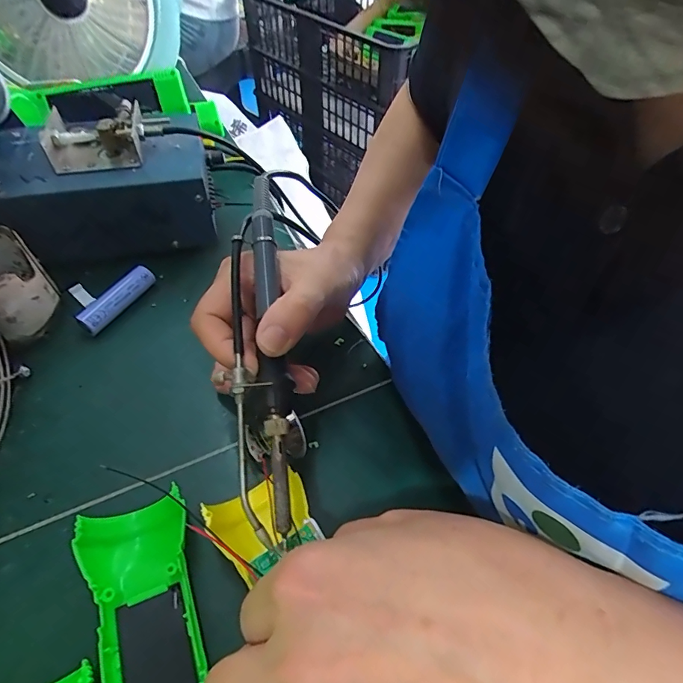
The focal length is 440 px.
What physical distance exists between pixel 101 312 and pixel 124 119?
164mm

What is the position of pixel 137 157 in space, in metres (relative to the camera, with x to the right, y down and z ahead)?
(-0.162, -0.146, 0.350)

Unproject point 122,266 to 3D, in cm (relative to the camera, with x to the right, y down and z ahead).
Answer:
(-18.6, -6.4, 37.4)

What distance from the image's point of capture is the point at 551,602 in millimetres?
121

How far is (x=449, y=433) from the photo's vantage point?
0.714 ft

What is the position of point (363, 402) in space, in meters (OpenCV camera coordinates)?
(0.015, 0.042, 0.302)

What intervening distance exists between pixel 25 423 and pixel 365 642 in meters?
0.258

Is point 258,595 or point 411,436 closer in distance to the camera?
point 258,595

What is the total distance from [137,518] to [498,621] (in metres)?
0.196

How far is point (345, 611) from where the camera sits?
13.2 cm

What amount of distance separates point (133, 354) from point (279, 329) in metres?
0.158

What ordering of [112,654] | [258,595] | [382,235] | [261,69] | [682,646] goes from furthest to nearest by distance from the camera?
1. [261,69]
2. [382,235]
3. [112,654]
4. [258,595]
5. [682,646]

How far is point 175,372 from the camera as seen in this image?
32.3 cm

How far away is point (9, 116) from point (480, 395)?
441 millimetres

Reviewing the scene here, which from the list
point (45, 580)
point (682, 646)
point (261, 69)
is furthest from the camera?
point (261, 69)

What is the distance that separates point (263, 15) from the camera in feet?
4.000

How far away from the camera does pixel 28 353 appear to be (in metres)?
0.308

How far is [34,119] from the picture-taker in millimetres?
405

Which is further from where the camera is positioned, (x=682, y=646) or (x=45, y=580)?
(x=45, y=580)

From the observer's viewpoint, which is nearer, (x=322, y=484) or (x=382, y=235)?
(x=322, y=484)

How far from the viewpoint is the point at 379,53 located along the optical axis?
96.4 cm

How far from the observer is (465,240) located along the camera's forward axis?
0.189 metres

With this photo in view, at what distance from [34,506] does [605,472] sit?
28.4 cm
